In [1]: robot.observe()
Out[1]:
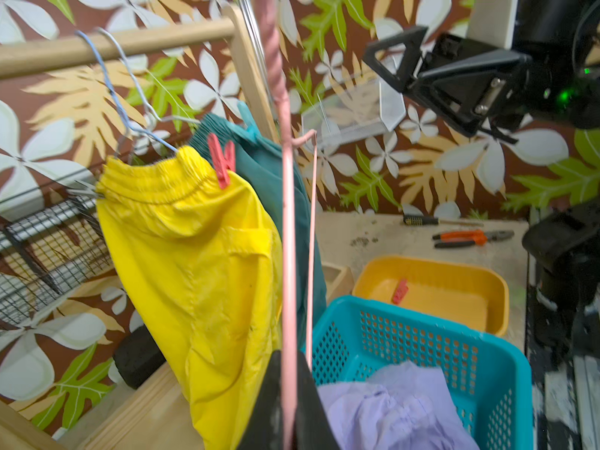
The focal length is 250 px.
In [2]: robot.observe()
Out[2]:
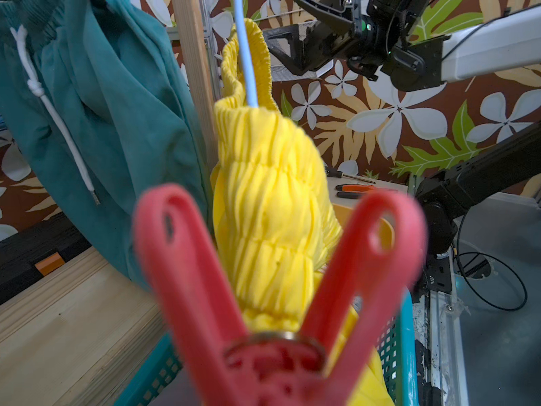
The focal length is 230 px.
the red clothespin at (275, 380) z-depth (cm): 6.3
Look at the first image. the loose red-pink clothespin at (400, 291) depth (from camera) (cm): 55.6
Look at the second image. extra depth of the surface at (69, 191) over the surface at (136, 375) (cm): 10.4
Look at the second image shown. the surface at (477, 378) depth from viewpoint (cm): 30.9
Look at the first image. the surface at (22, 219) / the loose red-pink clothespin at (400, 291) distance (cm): 75.8
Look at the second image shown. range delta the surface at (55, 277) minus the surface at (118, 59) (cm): 25.4
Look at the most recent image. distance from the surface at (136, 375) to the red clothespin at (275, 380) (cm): 25.2
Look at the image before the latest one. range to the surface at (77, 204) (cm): 51.0
